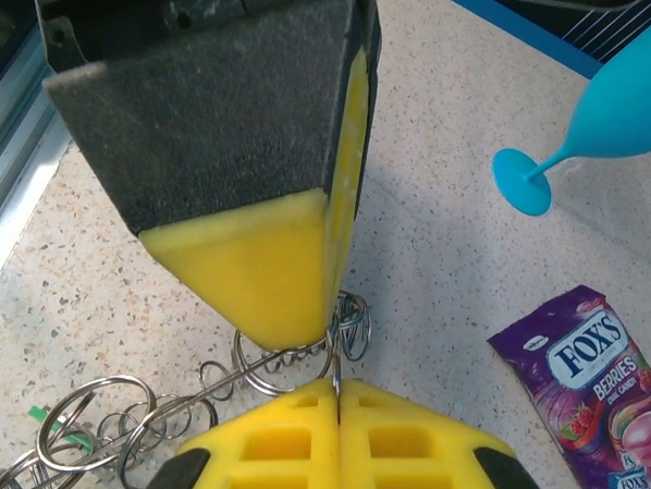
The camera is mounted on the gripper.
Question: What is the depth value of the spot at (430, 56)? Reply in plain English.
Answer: The estimated depth of the spot at (430, 56) from the camera is 43.7cm.

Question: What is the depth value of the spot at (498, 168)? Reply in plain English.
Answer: The estimated depth of the spot at (498, 168) from the camera is 40.5cm.

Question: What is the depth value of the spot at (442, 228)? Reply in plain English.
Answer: The estimated depth of the spot at (442, 228) from the camera is 34.7cm.

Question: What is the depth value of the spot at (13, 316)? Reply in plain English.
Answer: The estimated depth of the spot at (13, 316) from the camera is 20.8cm.

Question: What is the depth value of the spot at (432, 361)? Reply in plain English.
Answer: The estimated depth of the spot at (432, 361) from the camera is 29.4cm.

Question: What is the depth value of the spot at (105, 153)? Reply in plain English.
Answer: The estimated depth of the spot at (105, 153) from the camera is 7.6cm.

